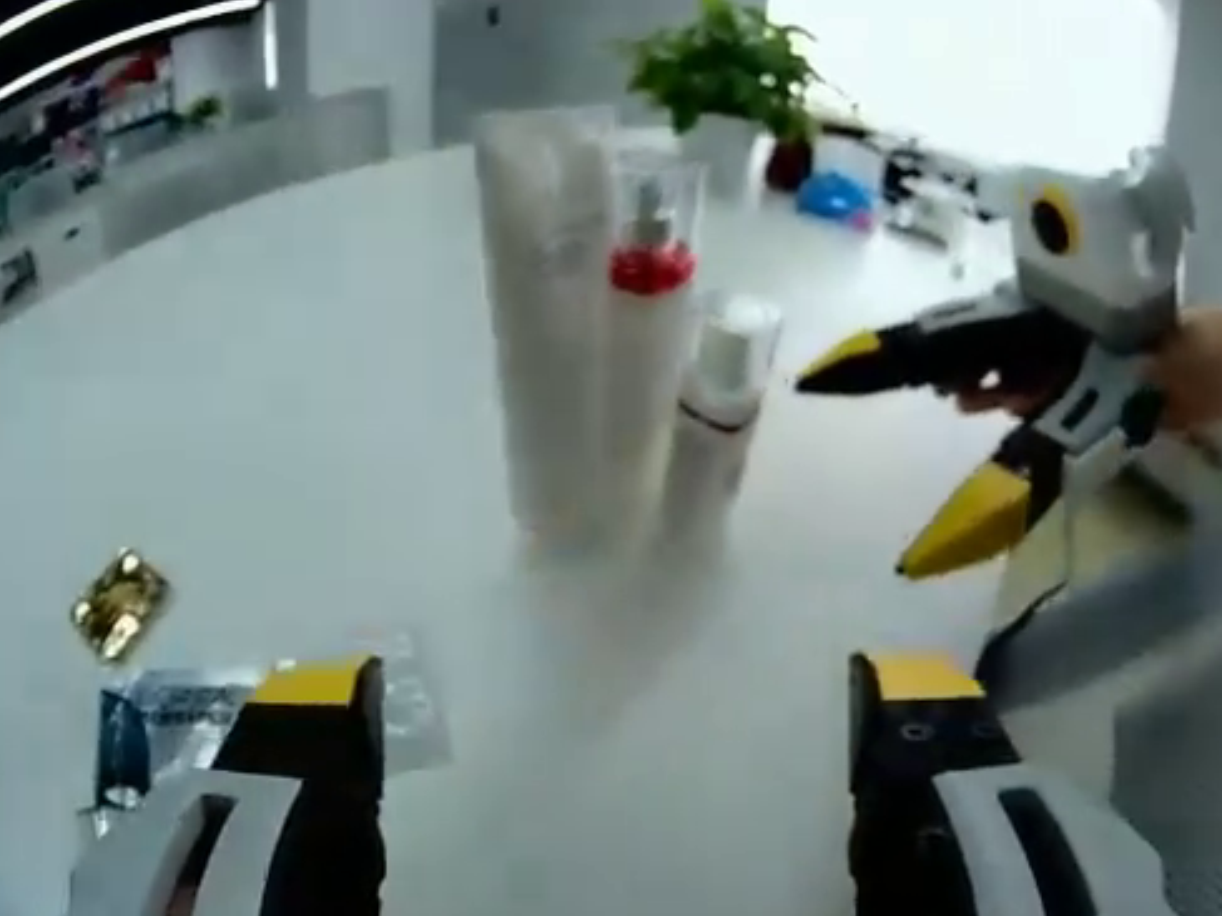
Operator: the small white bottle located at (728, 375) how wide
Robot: Around 3.1 centimeters, I'd say.
